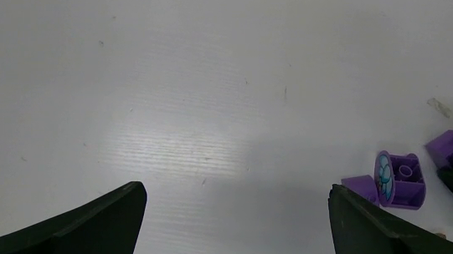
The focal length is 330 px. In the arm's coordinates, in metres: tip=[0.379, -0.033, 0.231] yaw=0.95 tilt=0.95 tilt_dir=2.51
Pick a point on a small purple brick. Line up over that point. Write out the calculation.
Small purple brick: at (450, 150)
Going straight down, the gripper lands at: (236, 182)
Gap right in the picture: about 0.222 m
Gap up in the picture: about 0.036 m
Picture right, in the arm's axes = (cos(yaw), sin(yaw)) = (cos(0.95), sin(0.95)) = (0.582, 0.813)
Picture up, in the arm's axes = (-sin(yaw), cos(yaw)) = (-0.813, 0.582)
Move = gap right * picture right + gap up * picture up = 0.222 * (0.582, 0.813) + 0.036 * (-0.813, 0.582) = (0.100, 0.201) m
Target = tip + move = (0.379, -0.033) + (0.100, 0.201) = (0.479, 0.168) m
Length of the move = sqrt(0.100^2 + 0.201^2) = 0.225 m
Lined up already (within 0.02 m)? 0.225 >= 0.02, so no
